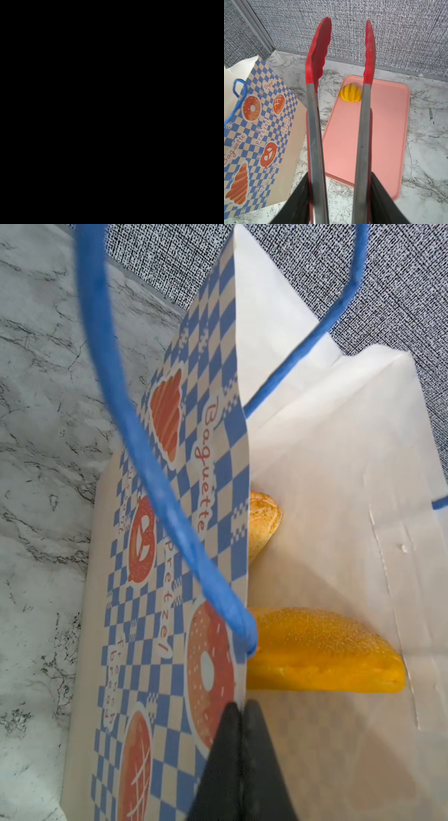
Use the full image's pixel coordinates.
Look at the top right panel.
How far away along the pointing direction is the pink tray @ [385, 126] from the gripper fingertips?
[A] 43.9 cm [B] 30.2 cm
[B] 30.2 cm
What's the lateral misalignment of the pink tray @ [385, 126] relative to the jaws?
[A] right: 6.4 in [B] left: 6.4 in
[A] right: 6.4 in
